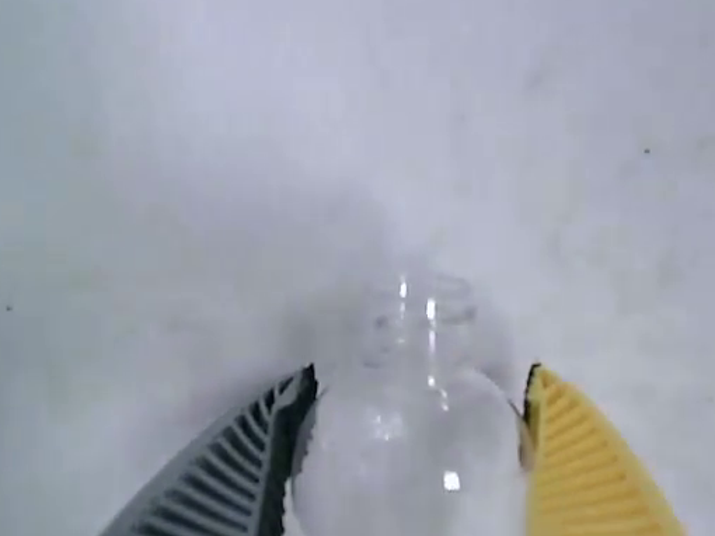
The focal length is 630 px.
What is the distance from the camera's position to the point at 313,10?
125 millimetres

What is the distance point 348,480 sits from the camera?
0.105 m

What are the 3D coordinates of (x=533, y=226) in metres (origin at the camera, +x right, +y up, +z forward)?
(0.035, 0.008, 0.126)

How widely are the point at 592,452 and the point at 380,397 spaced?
0.036m

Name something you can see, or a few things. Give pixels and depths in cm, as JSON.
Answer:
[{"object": "bottle", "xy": [412, 481], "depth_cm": 10.2}]

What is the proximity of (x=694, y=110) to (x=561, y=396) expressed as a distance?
6.2 cm

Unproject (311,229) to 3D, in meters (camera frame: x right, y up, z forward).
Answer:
(-0.009, 0.008, 0.130)

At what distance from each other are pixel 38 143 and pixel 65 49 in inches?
0.77

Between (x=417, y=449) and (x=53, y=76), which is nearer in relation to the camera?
(x=417, y=449)

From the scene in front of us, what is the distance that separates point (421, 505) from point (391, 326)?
0.128ft

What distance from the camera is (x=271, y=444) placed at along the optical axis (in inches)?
3.99

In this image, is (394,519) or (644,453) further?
(644,453)

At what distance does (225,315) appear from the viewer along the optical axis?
134 mm

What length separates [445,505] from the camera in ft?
0.331

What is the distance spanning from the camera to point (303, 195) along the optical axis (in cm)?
13.0

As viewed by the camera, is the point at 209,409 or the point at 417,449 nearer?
the point at 417,449

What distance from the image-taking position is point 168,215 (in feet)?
0.435

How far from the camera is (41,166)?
13.4 centimetres
